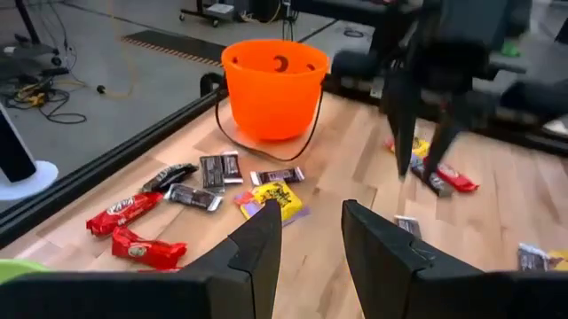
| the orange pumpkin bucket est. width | 150 millimetres. |
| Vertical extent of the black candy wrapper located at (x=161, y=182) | 18 millimetres. |
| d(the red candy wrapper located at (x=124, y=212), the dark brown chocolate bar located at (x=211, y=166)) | 135 millimetres. |
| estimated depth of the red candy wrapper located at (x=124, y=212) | 353 millimetres. |
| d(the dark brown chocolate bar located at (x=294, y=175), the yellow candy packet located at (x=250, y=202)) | 88 millimetres. |
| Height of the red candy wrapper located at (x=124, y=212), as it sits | 18 millimetres. |
